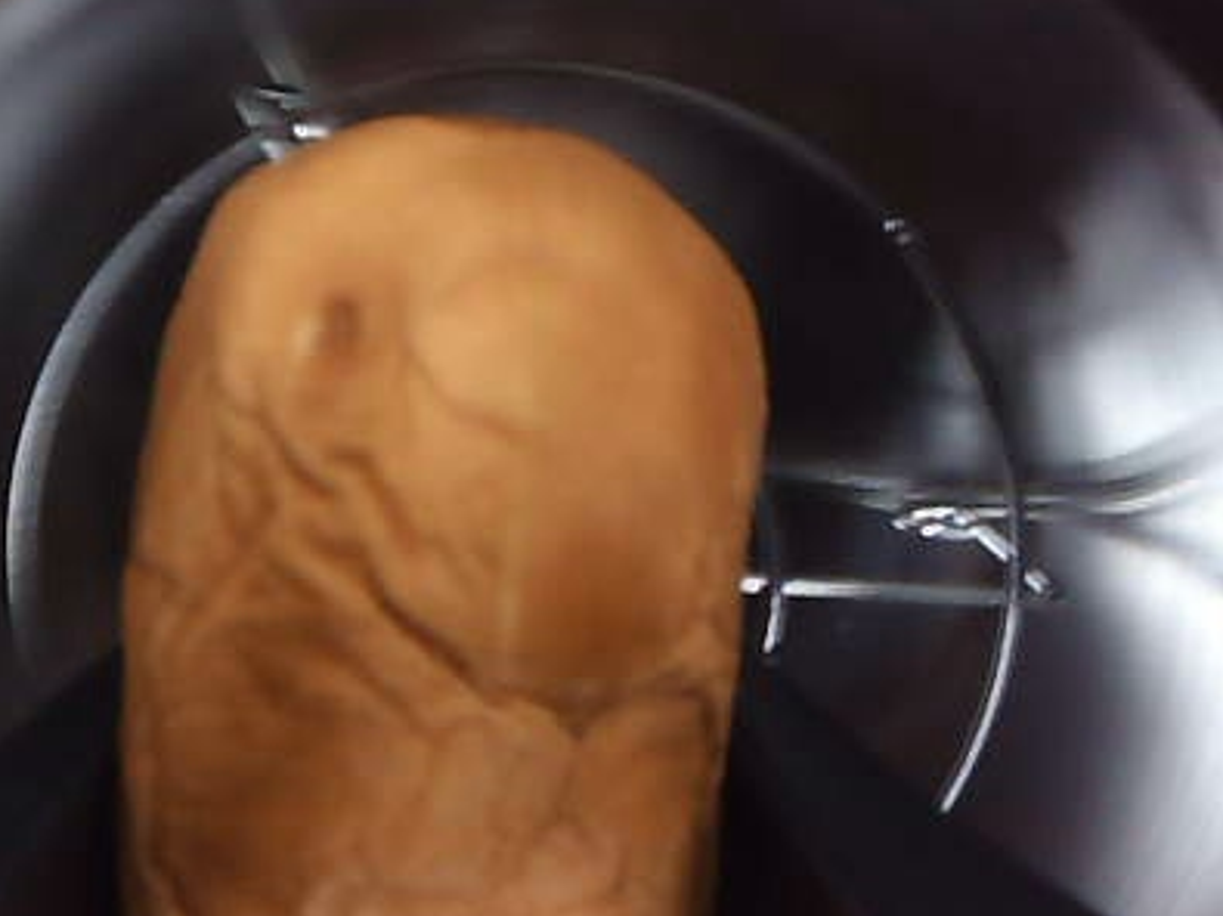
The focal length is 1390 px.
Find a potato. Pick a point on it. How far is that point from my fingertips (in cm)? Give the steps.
Where the fingertips would meet: pixel (420, 661), depth ≈ 12.3 cm
Potato: pixel (456, 447), depth ≈ 9.0 cm
Forward = object depth - fingertip depth = 9.0 - 12.3 = -3.3 cm
Right of the fingertips ≈ 0.2 cm
Down from the fingertips ≈ -2.2 cm
Distance = sqrt(forward^2 + right^2 + down^2) = sqrt((-3.3)^2 + 0.2^2 + (-2.2)^2) = 4.0 cm
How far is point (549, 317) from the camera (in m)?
0.09
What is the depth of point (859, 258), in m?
0.14
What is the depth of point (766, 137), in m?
0.14
